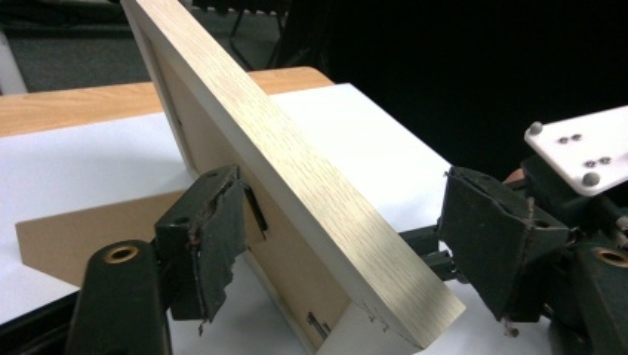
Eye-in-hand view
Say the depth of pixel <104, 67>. Close to 55.5 inches.
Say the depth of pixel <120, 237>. Close to 8.1 inches.
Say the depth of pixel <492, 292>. Close to 3.1 inches.
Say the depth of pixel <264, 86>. Close to 22.1 inches.
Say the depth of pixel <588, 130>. Close to 7.1 inches.
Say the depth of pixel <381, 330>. Close to 4.1 inches.
